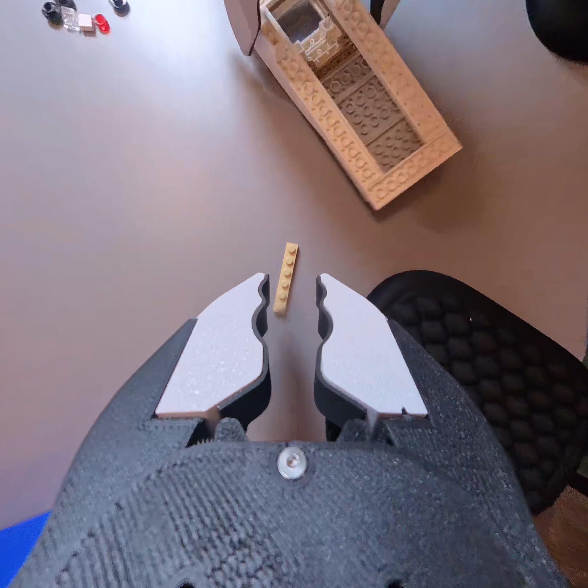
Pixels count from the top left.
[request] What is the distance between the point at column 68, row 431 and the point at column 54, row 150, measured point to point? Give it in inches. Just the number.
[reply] 7.3
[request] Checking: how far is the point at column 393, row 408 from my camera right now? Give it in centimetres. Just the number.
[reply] 6.4
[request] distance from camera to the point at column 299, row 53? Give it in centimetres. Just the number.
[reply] 15.5
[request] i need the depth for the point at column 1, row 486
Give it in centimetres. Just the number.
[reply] 16.2
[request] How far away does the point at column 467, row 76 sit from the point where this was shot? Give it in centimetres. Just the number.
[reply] 17.7
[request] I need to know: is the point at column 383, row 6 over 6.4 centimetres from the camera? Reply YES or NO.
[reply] YES
